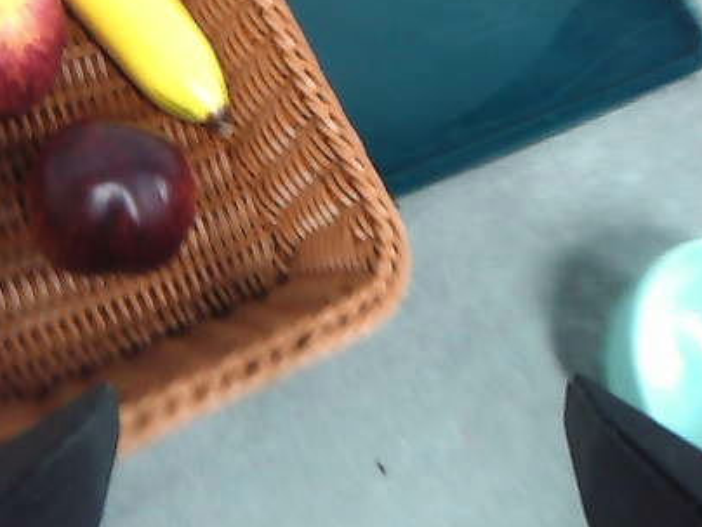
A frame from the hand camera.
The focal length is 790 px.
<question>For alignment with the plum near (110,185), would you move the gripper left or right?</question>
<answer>Left, that's it.</answer>
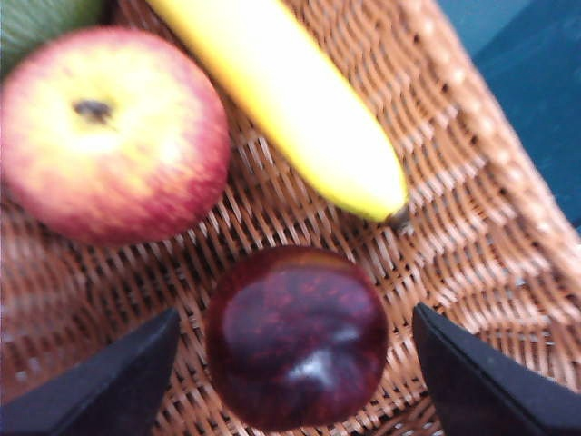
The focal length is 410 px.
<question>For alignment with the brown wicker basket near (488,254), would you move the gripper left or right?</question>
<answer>Right, that's it.</answer>
